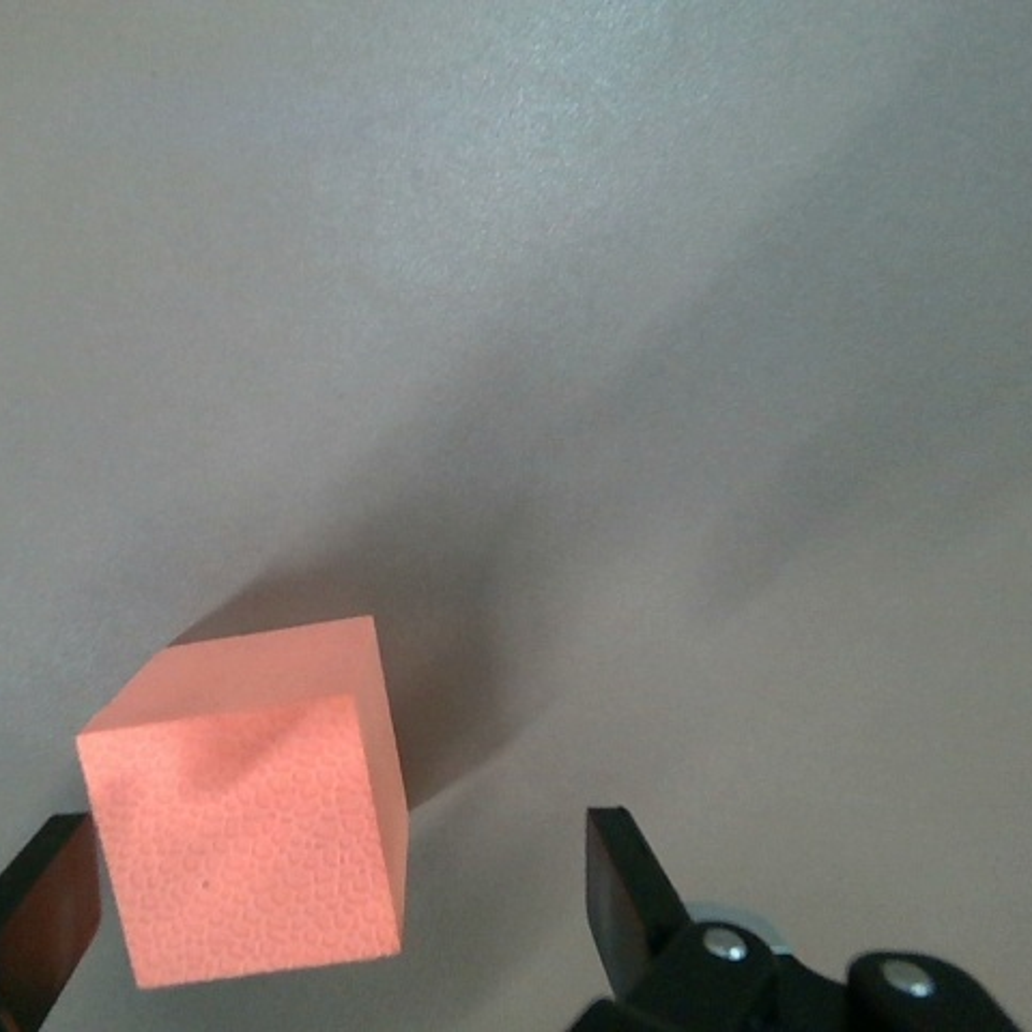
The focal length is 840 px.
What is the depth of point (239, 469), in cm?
22.4
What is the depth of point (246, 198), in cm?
21.3
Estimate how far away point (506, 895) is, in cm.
24.0
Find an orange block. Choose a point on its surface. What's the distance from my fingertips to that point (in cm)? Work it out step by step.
Where the fingertips would meet: at (343, 822), depth ~ 16.4 cm
Orange block: at (244, 775), depth ~ 17.0 cm
Forward = object depth - fingertip depth = 17.0 - 16.4 = 0.6 cm
Right of the fingertips ~ -2.1 cm
Down from the fingertips ~ -0.8 cm
Distance = sqrt(forward**2 + right**2 + down**2) = sqrt(0.6**2 + (-2.1)**2 + (-0.8)**2) = 2.3 cm
